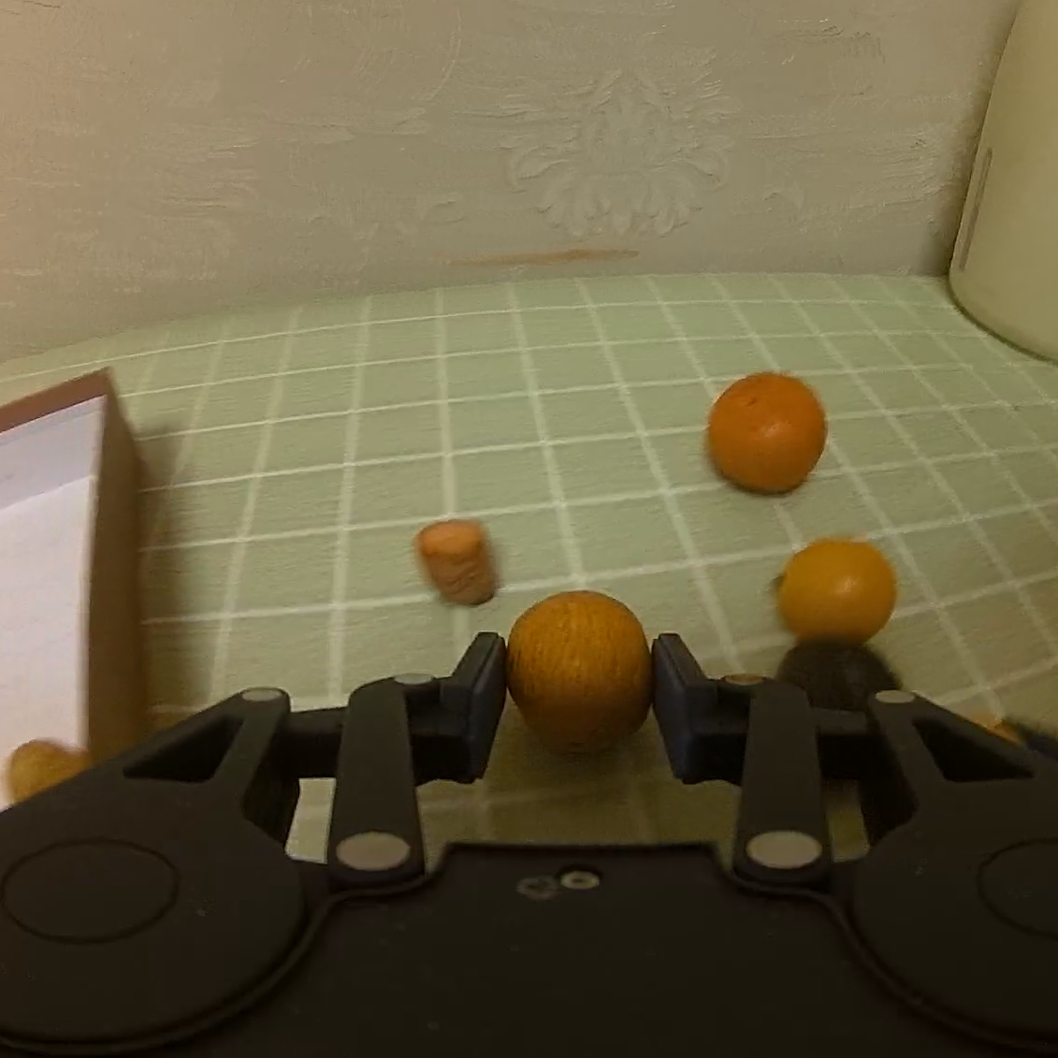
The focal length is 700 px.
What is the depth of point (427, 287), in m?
0.387
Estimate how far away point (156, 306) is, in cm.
34.9
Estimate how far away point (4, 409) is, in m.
0.206
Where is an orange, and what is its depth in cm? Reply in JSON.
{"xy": [766, 424], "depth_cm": 22.8}
